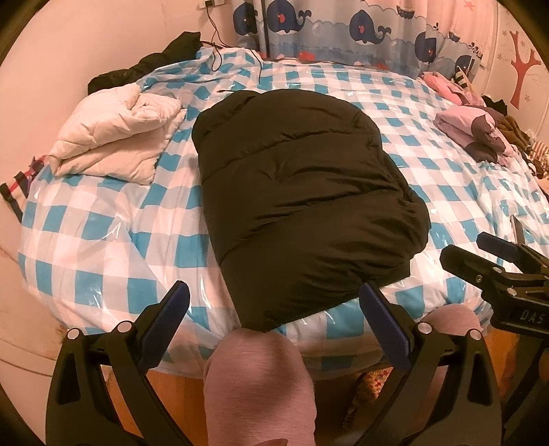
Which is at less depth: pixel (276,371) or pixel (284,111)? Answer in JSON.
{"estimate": "pixel (276,371)"}
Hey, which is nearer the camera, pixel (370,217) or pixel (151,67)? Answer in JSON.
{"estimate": "pixel (370,217)"}
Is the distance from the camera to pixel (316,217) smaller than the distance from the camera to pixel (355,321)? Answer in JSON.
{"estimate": true}
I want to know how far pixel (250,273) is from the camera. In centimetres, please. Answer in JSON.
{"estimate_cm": 18.1}
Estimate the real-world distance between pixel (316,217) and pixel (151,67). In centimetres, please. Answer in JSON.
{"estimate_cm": 79.4}
